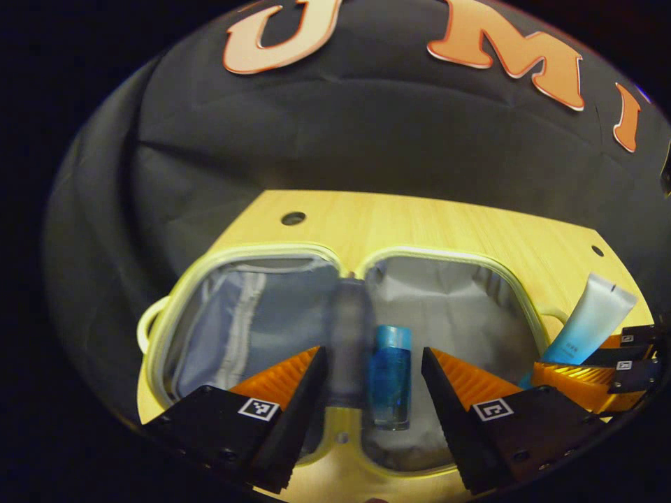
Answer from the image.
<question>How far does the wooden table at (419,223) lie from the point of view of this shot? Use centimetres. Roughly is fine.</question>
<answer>47 centimetres.</answer>
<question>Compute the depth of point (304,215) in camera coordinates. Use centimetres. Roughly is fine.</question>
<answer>52 centimetres.</answer>
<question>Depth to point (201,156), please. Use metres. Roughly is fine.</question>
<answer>0.49 metres.</answer>
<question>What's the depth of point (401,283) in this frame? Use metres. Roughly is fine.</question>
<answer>0.33 metres.</answer>
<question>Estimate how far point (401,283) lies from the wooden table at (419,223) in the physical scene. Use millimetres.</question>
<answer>208 millimetres.</answer>
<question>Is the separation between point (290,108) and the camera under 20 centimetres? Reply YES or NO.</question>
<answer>NO.</answer>
